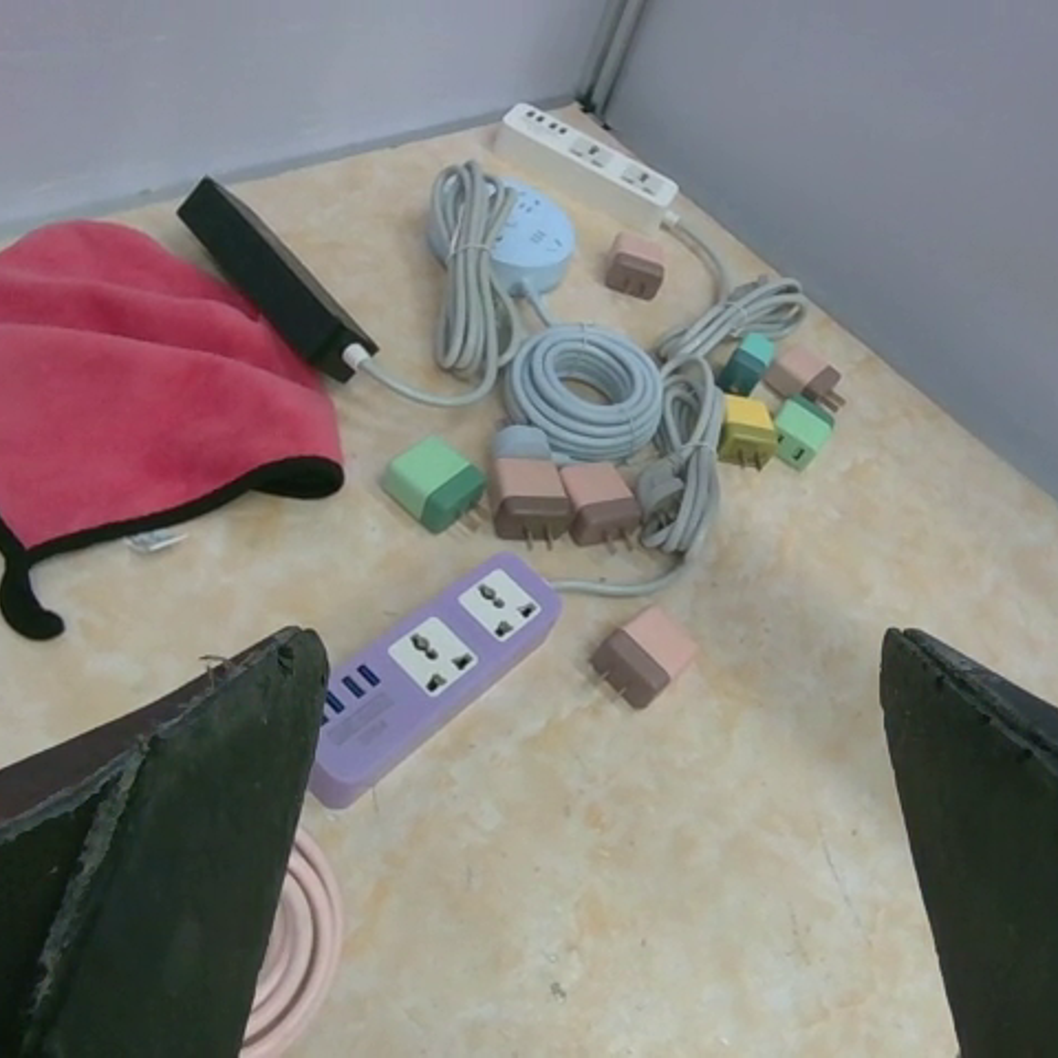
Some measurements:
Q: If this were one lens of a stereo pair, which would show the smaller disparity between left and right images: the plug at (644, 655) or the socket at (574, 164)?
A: The socket.
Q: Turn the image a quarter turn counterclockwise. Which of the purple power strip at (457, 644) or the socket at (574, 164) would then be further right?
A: The purple power strip.
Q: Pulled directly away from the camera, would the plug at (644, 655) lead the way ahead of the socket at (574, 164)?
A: No.
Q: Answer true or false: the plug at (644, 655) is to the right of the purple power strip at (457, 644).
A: True.
